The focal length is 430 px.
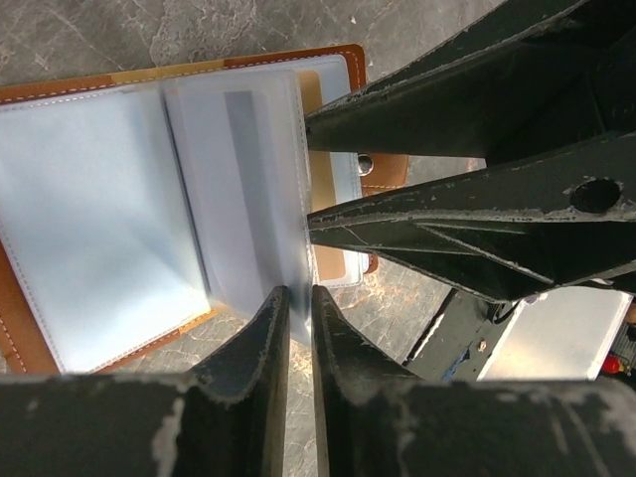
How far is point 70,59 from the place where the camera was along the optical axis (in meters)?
0.134

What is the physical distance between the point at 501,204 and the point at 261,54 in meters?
0.119

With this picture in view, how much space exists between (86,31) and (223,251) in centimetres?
8.7

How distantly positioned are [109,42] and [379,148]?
99 mm

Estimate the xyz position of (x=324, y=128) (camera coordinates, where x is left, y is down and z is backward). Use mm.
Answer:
(-2, -36, -143)

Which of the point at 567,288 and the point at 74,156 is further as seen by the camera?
the point at 567,288

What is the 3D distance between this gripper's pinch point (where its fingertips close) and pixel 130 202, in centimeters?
7.0

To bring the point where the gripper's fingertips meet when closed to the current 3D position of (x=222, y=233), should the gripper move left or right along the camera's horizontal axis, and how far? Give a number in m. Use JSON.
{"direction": "left", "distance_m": 0.030}

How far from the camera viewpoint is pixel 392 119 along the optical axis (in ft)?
0.461

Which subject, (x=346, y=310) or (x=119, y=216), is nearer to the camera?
(x=119, y=216)

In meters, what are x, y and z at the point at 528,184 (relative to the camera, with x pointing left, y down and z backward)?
(-0.051, -0.013, -0.105)

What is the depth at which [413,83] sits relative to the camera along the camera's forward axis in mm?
128

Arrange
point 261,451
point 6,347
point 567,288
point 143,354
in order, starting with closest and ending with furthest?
point 261,451
point 6,347
point 143,354
point 567,288

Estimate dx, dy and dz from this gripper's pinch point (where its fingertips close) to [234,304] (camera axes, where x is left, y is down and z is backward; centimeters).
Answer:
(2.8, 0.8, -2.5)

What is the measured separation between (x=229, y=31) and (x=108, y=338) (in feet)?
0.421

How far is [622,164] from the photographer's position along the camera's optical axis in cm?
9.4

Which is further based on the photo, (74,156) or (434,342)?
(434,342)

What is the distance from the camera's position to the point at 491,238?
0.432 feet

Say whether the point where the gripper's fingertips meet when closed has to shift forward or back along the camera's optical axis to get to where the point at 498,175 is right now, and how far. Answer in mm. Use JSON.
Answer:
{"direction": "back", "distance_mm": 40}

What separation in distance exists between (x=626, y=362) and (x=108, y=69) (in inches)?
167.14

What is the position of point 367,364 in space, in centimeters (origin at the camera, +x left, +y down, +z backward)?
(-0.9, 2.4, -8.1)

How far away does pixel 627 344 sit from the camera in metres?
3.351

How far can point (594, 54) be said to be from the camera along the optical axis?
0.396 ft

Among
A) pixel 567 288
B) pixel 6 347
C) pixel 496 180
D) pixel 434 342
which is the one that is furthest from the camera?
pixel 567 288

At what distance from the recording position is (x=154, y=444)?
0.030 meters

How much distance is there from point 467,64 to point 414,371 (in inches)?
10.27

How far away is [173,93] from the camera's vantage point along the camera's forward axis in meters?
0.151
